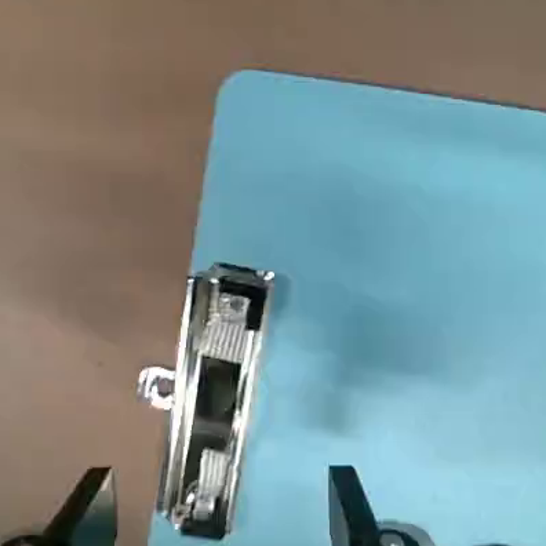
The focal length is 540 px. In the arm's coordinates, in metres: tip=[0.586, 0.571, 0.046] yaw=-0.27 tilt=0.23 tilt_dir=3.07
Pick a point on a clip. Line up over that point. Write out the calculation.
Clip: pixel (213, 400)
Going straight down, the gripper lands at: (244, 446)
Gap right in the picture ≈ -0.010 m
Gap up in the picture ≈ 0.017 m
Picture right, in the arm's axes = (cos(yaw), sin(yaw)) = (cos(-0.27), sin(-0.27)) = (0.964, -0.267)
Picture up, in the arm's axes = (-sin(yaw), cos(yaw)) = (0.267, 0.964)
Move = gap right × picture right + gap up × picture up = -0.010 × (0.964, -0.267) + 0.017 × (0.267, 0.964) = (-0.005, 0.019) m
New position = tip + move = (0.586, 0.571) + (-0.005, 0.019) = (0.581, 0.590) m
Length of the move = √((-0.005)² + 0.019²) = 0.01965 m
Lined up before moving (within 0.02 m)? 0.01965 < 0.02, so yes
